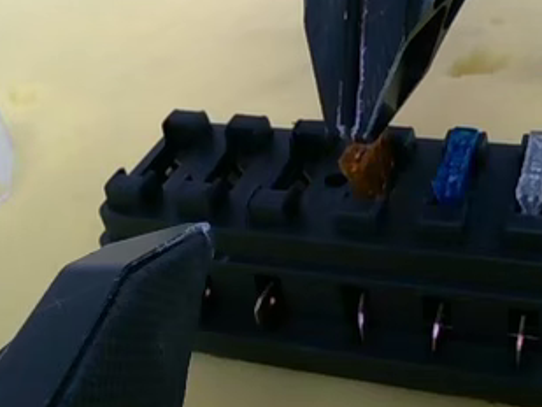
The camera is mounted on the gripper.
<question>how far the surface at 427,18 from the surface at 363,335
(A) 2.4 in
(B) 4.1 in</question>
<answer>A</answer>
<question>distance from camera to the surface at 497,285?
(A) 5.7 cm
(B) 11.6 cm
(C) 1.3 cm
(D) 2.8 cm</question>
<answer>B</answer>
